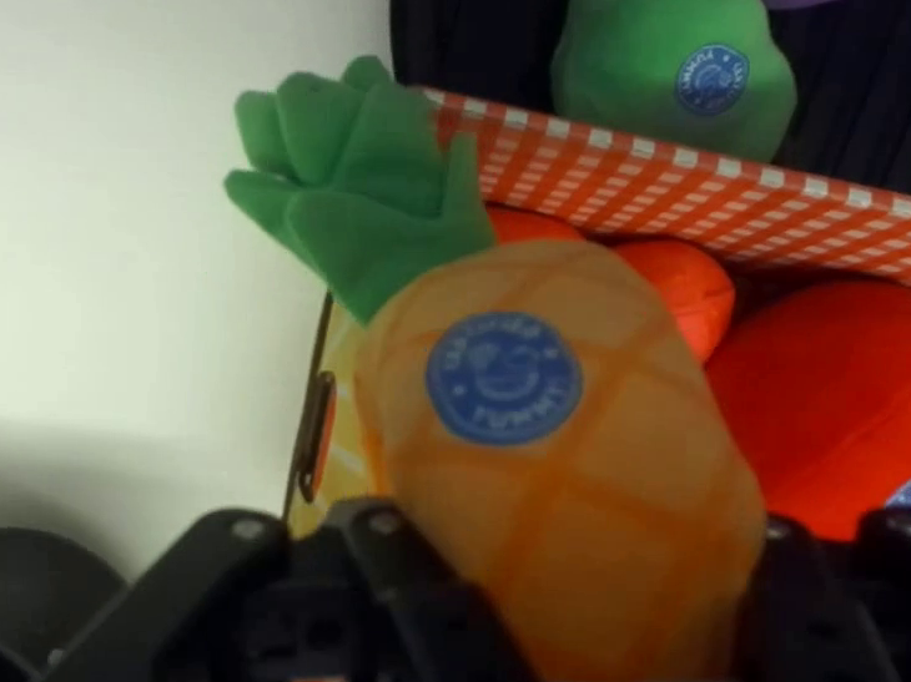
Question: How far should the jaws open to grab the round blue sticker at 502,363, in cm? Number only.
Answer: 2.1

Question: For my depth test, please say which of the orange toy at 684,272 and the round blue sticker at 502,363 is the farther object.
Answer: orange toy

